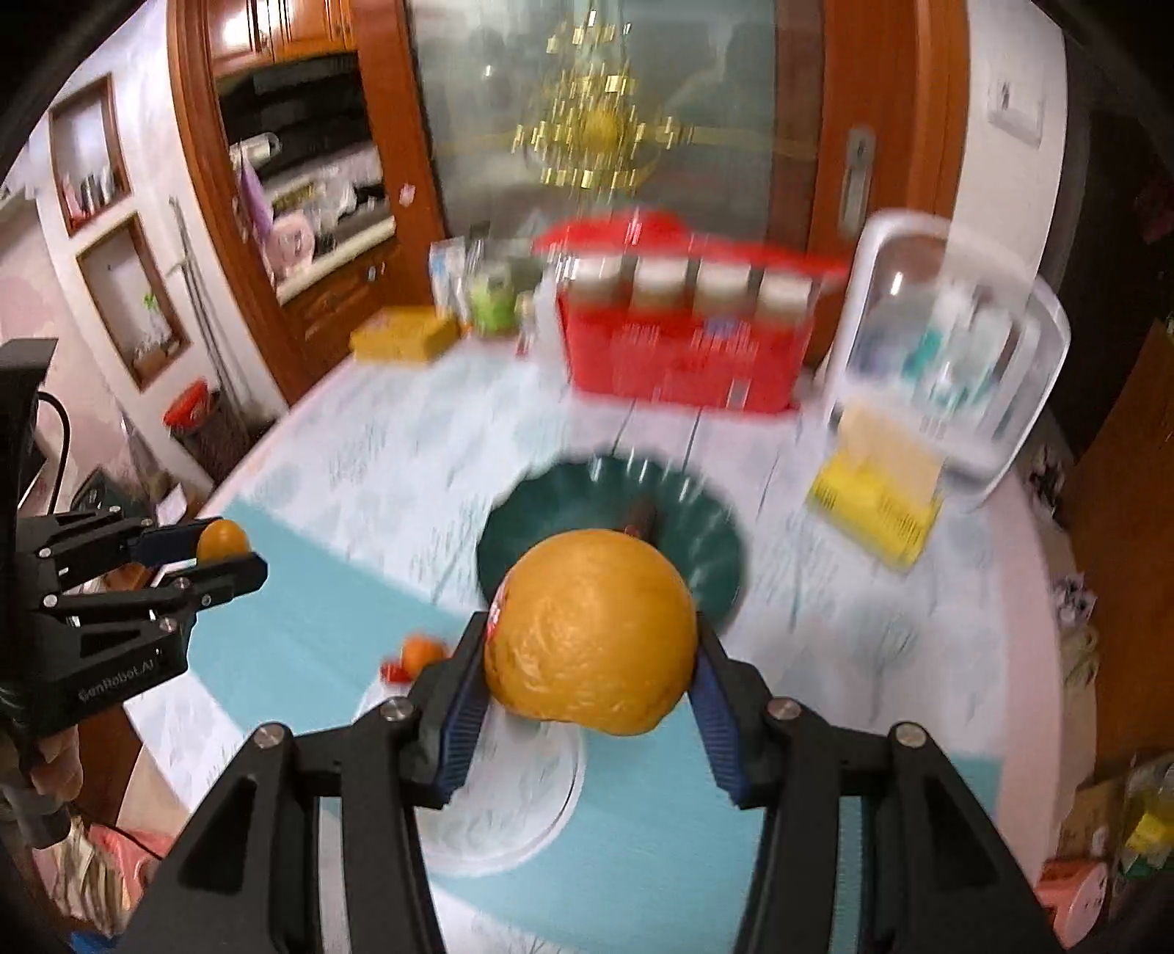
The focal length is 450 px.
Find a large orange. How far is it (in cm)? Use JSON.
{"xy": [593, 621], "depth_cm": 9.4}
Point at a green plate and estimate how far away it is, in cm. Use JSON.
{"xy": [577, 494], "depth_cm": 46.5}
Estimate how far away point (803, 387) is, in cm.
58.1
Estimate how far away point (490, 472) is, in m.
0.504
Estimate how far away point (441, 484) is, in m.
0.498
